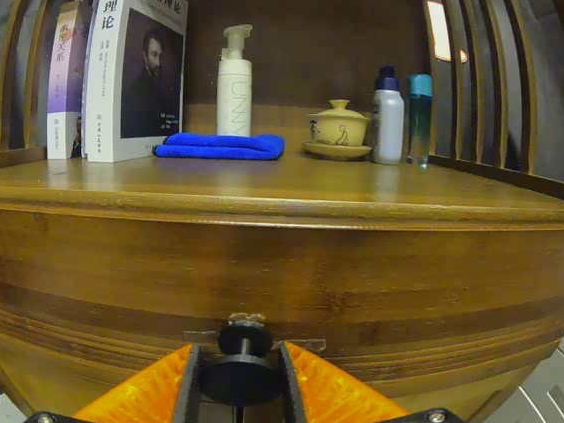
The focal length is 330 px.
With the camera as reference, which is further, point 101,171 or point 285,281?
point 101,171

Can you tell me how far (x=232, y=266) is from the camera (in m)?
0.15

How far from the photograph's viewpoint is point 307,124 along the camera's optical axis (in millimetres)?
502

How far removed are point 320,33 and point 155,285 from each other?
1.636 ft

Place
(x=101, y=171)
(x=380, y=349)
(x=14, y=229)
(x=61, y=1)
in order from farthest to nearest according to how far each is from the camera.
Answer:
(x=61, y=1)
(x=101, y=171)
(x=380, y=349)
(x=14, y=229)

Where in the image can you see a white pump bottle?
[234, 84]

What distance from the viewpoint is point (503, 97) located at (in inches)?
10.95

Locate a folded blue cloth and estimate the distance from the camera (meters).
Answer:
(220, 146), 0.349 meters

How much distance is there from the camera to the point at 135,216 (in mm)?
146

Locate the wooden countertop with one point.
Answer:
(391, 191)

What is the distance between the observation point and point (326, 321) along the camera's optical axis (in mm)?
158

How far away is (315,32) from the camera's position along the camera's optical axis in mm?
454

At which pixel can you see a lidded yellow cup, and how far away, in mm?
(339, 129), 376 mm

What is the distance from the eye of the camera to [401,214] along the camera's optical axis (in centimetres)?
15.4

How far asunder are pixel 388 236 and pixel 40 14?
44.4cm

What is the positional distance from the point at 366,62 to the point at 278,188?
0.42 meters

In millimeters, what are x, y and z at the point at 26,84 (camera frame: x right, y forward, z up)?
(-284, 260, 170)

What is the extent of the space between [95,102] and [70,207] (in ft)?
0.63

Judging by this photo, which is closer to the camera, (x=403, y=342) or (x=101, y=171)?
(x=403, y=342)

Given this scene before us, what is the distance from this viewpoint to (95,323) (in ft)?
0.56

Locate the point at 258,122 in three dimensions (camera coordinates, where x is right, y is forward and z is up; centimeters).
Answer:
(-3.4, 49.7, 16.0)
